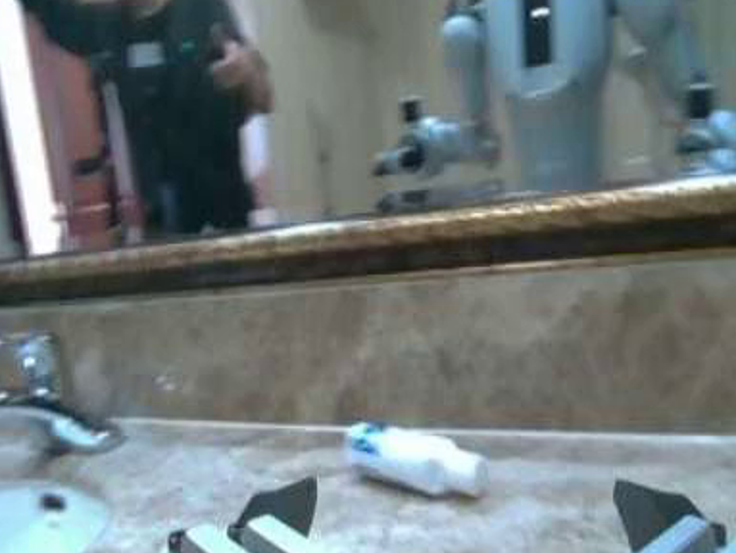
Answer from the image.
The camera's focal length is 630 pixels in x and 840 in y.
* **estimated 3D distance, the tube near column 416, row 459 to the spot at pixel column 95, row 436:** 44.9 cm.
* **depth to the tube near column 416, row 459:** 54.5 cm.
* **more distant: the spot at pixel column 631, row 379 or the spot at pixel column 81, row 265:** The spot at pixel column 81, row 265.
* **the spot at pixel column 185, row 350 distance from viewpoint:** 81.4 cm.
